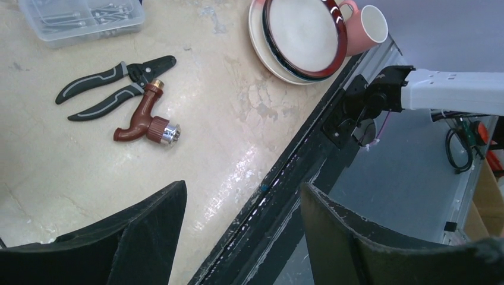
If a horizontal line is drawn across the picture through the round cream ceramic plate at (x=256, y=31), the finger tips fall below it.
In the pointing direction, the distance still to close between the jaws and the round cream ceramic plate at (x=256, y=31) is 387 mm.
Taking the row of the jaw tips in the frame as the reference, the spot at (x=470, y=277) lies below it.
